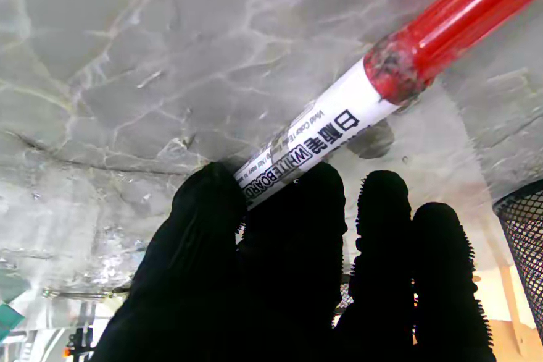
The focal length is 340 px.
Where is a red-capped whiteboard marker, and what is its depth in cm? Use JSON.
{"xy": [408, 58], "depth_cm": 6.8}
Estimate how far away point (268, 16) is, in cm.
6.7
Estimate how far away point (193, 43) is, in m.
0.071
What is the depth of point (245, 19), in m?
0.067
